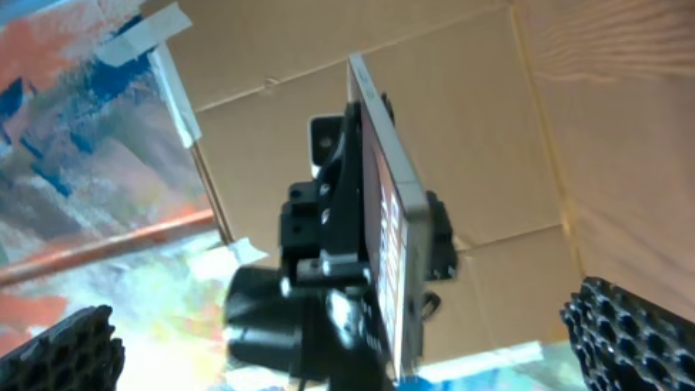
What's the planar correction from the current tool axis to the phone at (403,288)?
right 2.5 cm, then down 2.9 cm

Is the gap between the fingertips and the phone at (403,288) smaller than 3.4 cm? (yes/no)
no

